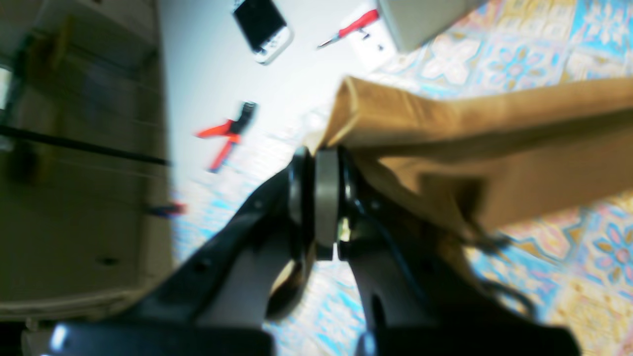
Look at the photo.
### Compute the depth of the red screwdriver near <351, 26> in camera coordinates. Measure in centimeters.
47.6 centimeters

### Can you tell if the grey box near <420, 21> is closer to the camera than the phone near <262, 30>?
Yes

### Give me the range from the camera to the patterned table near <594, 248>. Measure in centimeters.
27.8 centimeters

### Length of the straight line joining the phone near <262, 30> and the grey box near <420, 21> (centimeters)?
35.9 centimeters

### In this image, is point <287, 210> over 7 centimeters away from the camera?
Yes

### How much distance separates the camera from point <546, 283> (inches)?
11.7 inches

